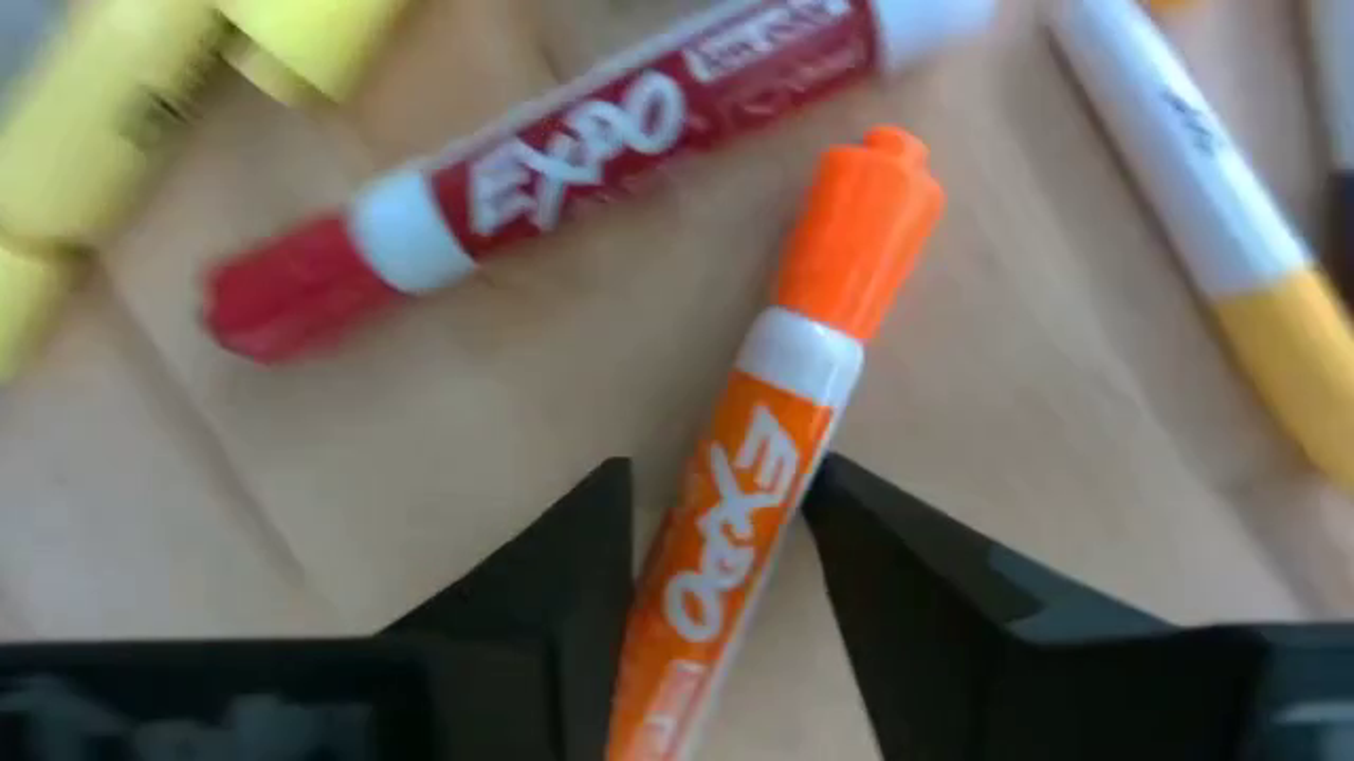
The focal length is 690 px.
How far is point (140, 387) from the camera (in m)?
0.104
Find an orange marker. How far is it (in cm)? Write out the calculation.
Position in the image: (876, 199)
Edge pixels: (711, 426), (815, 472)
Size in the image = sqrt((815 - 711)^2 + (472 - 426)^2) = 114 px
Physical size ≈ 1.4 cm
Depth = focal length * physical size / size in the image = 690 * 1.4 / 114 = 8.5 cm
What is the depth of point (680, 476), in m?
0.100
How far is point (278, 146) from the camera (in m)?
0.100
